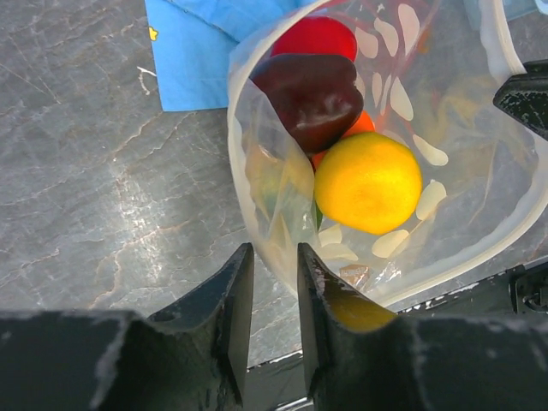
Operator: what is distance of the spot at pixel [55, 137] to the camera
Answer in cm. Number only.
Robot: 29.3
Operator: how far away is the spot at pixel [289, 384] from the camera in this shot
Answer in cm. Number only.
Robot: 38.9
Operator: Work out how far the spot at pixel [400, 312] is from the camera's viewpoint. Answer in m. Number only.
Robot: 0.417
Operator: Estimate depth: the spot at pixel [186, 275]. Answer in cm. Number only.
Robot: 34.2
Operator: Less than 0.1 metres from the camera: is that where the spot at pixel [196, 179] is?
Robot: Nope.
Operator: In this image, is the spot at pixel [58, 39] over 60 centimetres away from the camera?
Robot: Nope.
